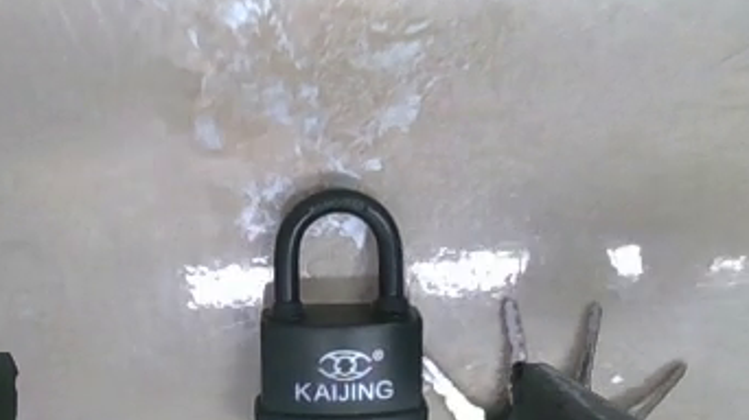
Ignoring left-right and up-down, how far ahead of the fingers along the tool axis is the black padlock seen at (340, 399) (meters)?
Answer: It's 0.062 m.
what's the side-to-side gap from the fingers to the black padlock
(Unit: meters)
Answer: Probably 0.019 m to the right.
